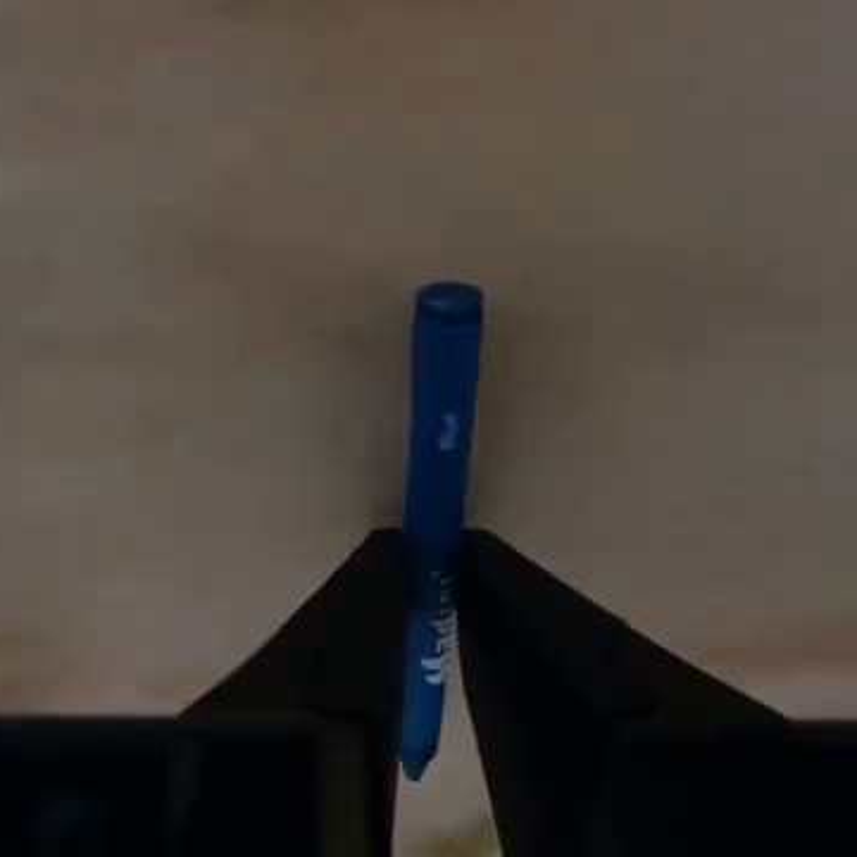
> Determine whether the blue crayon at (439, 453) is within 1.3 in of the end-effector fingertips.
yes
